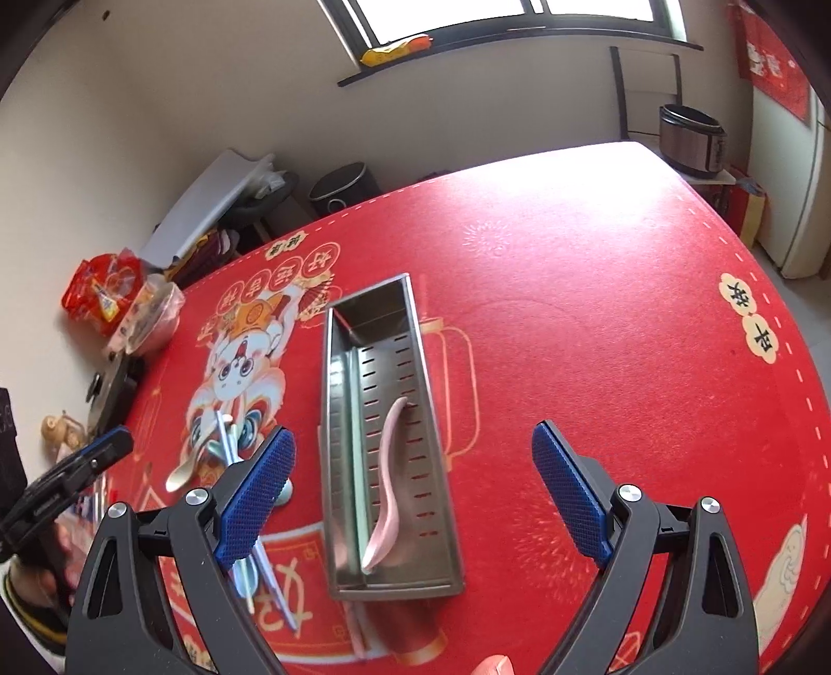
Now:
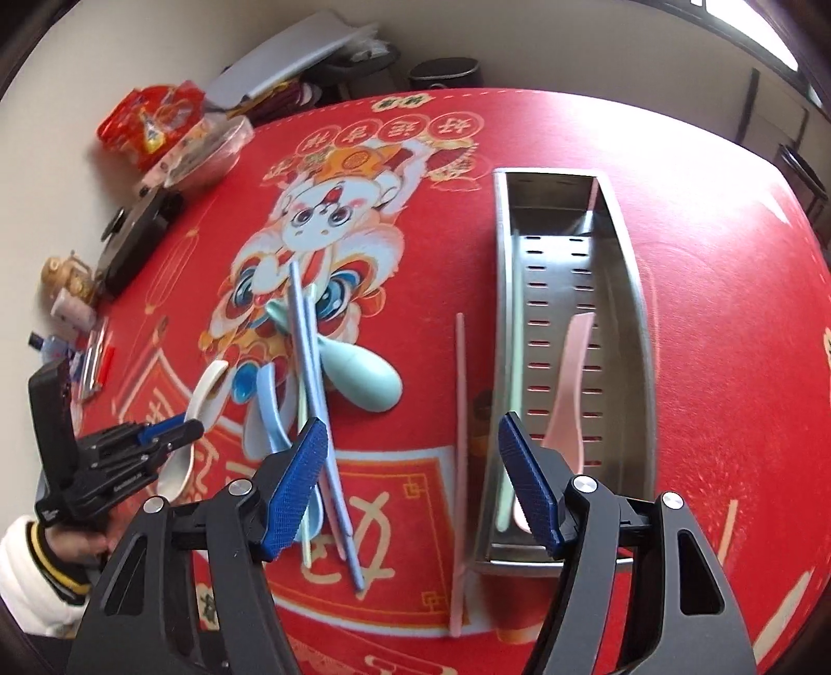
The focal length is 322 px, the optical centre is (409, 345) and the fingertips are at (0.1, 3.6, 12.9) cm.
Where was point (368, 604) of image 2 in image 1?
[303, 641]
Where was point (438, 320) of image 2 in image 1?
[309, 434]
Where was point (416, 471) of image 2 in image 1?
[309, 540]
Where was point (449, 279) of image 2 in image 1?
[314, 401]
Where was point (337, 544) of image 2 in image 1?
[274, 599]
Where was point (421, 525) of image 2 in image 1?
[320, 577]
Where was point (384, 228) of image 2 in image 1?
[272, 371]
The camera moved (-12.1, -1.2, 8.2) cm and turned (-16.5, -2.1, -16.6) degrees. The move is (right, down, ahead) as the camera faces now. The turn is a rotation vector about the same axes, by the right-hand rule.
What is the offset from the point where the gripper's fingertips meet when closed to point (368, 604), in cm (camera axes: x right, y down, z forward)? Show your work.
Same point in image 1: (303, 641)
Lens distortion: too large to triangulate
Estimated depth ~ 16.4 cm
Right of the camera ~ -2.8 cm
Down from the camera ~ 17.6 cm
Offset = (right, down, depth) - fingertips = (-2.8, 17.6, 16.4) - (0.1, 3.6, 12.9) = (-2.9, 14.0, 3.5) cm
Would closing now pinch that exact spot? no
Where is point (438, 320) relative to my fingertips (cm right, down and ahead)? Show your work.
Same point in image 1: (309, 434)
Lens distortion: too large to triangulate
Estimated depth ~ 23.6 cm
Right of the camera = (x - centre x) * depth / focal length = (438 - 409) * 23.6 / 322 = 2.1 cm
Down from the camera = (y - centre y) * depth / focal length = (320 - 345) * 23.6 / 322 = -1.8 cm
Offset = (right, down, depth) - fingertips = (2.1, -1.8, 23.6) - (0.1, 3.6, 12.9) = (2.0, -5.4, 10.7) cm
Would closing now pinch that exact spot? no
